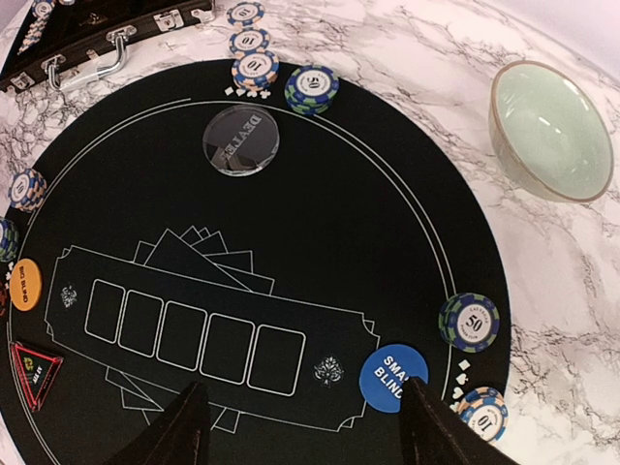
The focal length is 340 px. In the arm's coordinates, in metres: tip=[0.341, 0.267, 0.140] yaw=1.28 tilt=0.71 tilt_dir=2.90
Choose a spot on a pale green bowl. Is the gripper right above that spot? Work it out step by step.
Pale green bowl: pixel (552, 144)
Spot straight below the gripper: (311, 354)
Error right in the picture: about 0.206 m
Error up in the picture: about 0.148 m
Picture right, in the arm's axes = (cos(yaw), sin(yaw)) = (cos(1.28), sin(1.28)) = (0.287, 0.958)
Picture up, in the arm's axes = (-sin(yaw), cos(yaw)) = (-0.958, 0.287)
Move = error right * picture right + error up * picture up = 0.206 * (0.287, 0.958) + 0.148 * (-0.958, 0.287) = (-0.083, 0.240) m
Target = tip + move = (0.341, 0.267) + (-0.083, 0.240) = (0.258, 0.507) m
Length of the move = sqrt((-0.083)^2 + 0.240^2) = 0.254 m
Lined up (within 0.02 m)? 0.254 >= 0.02, so no
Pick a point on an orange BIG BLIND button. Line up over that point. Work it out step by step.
Orange BIG BLIND button: pixel (24, 288)
Spot straight below the gripper: (311, 354)
Error right in the picture: about -0.263 m
Error up in the picture: about 0.038 m
Picture right, in the arm's axes = (cos(yaw), sin(yaw)) = (cos(1.28), sin(1.28)) = (0.287, 0.958)
Picture up, in the arm's axes = (-sin(yaw), cos(yaw)) = (-0.958, 0.287)
Move = error right * picture right + error up * picture up = -0.263 * (0.287, 0.958) + 0.038 * (-0.958, 0.287) = (-0.112, -0.241) m
Target = tip + move = (0.341, 0.267) + (-0.112, -0.241) = (0.229, 0.026) m
Length of the move = sqrt((-0.112)^2 + (-0.241)^2) = 0.266 m
Lined up already (within 0.02 m)? 0.266 >= 0.02, so no
